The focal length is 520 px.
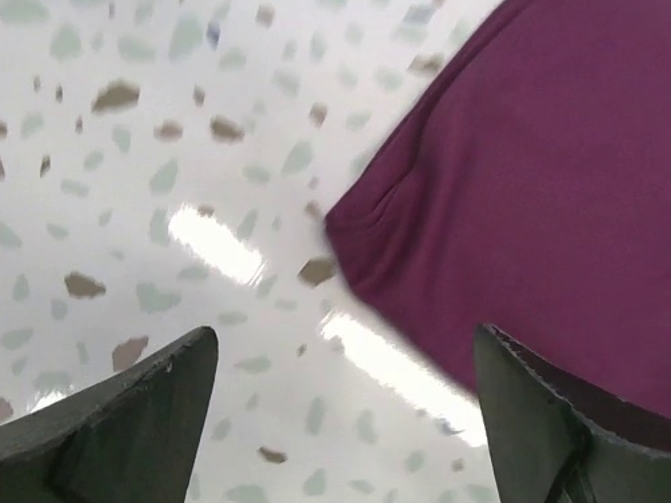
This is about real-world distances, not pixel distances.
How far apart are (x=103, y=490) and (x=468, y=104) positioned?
27.6cm

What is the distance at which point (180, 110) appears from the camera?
282 millimetres

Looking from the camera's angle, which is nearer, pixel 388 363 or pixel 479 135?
pixel 388 363

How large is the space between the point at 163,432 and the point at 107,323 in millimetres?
168

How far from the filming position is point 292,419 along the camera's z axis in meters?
0.264

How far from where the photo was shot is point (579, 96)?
0.316 meters

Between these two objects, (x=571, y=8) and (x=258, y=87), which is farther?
(x=571, y=8)

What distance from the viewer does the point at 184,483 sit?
0.404 ft

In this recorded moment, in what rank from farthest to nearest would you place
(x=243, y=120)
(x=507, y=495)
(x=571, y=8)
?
(x=571, y=8), (x=243, y=120), (x=507, y=495)

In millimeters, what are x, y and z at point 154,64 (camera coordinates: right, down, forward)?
(-97, -100, 285)

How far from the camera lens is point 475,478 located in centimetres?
26.9

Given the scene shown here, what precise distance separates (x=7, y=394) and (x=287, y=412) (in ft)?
0.423

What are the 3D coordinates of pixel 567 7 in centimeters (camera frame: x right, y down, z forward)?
(15.2, -16.0, 32.6)

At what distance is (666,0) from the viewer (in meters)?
0.339

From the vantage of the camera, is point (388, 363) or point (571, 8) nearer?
point (388, 363)

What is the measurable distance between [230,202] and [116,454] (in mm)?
198

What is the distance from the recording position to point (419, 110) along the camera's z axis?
294mm

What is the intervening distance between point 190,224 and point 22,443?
0.670ft

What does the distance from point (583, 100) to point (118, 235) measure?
0.930 ft

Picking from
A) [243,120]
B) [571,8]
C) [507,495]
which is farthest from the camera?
[571,8]

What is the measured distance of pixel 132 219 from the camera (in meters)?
0.270

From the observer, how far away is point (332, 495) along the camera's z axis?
260mm

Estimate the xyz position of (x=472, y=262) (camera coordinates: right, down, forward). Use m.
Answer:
(0.077, 0.006, 0.286)
